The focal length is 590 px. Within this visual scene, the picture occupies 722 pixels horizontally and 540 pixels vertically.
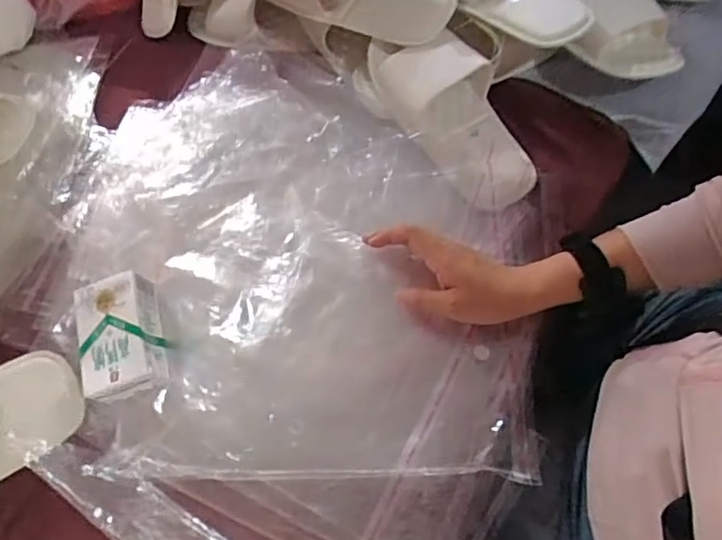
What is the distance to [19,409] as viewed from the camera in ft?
1.727

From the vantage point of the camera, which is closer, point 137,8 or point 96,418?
point 96,418

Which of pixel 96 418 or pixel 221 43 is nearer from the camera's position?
pixel 96 418

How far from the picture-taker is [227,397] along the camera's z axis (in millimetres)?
516

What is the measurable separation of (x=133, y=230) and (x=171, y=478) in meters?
0.251

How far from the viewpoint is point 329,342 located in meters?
0.532

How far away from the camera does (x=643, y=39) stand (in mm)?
591

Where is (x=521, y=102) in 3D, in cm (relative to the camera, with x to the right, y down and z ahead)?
(17.1, -17.8, 62.2)

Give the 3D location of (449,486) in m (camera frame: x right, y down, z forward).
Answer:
(0.072, 0.176, 0.475)

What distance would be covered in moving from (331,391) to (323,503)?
93mm

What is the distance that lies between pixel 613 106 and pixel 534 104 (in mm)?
77

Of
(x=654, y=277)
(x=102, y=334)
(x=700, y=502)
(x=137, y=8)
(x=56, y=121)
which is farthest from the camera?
(x=137, y=8)

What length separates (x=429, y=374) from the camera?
0.511 metres

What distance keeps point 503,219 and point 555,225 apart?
0.165 feet

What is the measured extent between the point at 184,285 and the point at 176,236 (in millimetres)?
56

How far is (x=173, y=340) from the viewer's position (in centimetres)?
56.1

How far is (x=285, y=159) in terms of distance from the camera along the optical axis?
60.7 centimetres

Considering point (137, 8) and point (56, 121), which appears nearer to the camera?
point (56, 121)

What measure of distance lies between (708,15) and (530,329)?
0.411 m

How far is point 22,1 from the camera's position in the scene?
2.345 feet

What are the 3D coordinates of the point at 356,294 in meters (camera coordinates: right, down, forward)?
(-0.004, 0.023, 0.548)

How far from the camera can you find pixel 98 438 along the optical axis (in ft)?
1.746

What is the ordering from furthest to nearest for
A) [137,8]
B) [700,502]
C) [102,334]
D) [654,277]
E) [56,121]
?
[137,8]
[56,121]
[102,334]
[654,277]
[700,502]
